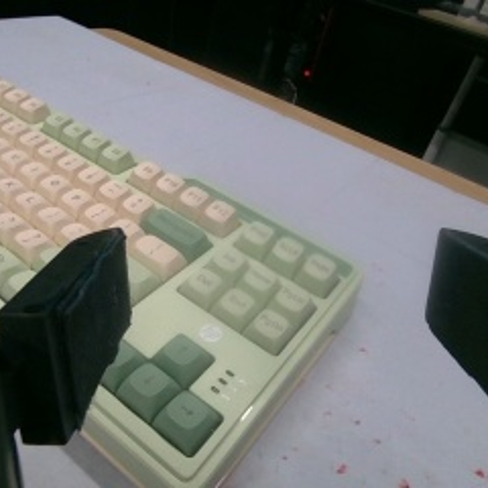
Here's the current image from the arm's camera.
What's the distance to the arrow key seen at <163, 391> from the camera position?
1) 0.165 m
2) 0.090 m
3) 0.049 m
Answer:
1) 0.165 m
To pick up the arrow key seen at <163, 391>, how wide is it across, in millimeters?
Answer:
17 mm
